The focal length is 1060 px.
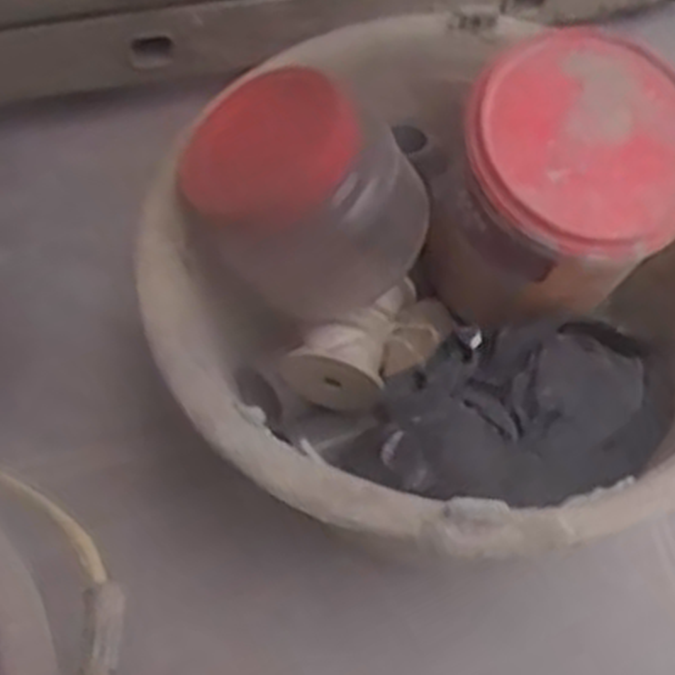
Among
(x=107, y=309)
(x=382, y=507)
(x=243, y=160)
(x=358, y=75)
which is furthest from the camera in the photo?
(x=107, y=309)

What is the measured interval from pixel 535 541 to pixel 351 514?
7.5 centimetres

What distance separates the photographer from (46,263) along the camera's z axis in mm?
720

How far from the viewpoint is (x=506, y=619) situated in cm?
58.8

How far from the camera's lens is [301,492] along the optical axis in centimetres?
43.2

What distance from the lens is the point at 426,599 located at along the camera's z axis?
0.603 m

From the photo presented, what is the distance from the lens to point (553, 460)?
478 mm

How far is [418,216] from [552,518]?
0.525ft

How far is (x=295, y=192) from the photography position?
46.9cm

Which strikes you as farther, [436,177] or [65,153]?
[65,153]

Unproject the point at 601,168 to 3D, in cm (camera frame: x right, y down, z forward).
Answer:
(11.7, -7.5, 46.5)

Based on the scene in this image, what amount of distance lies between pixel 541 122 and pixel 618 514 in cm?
17.2

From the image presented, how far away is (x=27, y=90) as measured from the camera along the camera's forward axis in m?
0.696

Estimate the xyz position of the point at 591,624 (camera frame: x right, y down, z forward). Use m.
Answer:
(0.142, 0.161, 0.590)

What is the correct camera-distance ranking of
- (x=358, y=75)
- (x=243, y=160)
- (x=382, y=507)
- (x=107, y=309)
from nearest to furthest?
1. (x=382, y=507)
2. (x=243, y=160)
3. (x=358, y=75)
4. (x=107, y=309)

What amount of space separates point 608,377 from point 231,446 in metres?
0.180

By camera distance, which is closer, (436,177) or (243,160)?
(243,160)

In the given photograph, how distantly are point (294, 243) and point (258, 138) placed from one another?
4.9 cm

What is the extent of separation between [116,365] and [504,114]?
326mm

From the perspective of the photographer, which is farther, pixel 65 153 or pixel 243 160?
pixel 65 153

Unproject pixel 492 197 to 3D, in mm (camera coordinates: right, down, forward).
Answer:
(68, -61, 459)

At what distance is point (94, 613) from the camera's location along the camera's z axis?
0.388 metres

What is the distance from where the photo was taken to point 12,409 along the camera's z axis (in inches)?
27.53
